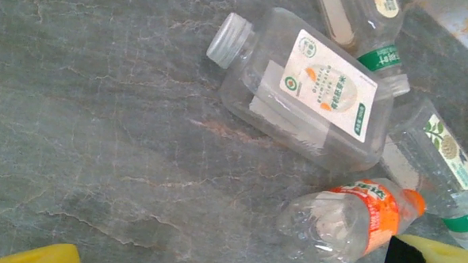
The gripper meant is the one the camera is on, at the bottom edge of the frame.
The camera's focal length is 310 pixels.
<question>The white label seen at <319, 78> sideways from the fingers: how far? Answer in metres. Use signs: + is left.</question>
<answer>-0.069</answer>
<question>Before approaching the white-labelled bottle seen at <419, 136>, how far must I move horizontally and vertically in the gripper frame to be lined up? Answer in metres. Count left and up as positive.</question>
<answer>(-0.167, -0.049)</answer>
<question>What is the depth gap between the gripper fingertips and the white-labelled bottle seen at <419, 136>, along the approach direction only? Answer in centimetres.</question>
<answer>18.3</answer>
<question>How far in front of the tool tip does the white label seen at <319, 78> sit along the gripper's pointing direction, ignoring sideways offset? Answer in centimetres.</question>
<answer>17.4</answer>
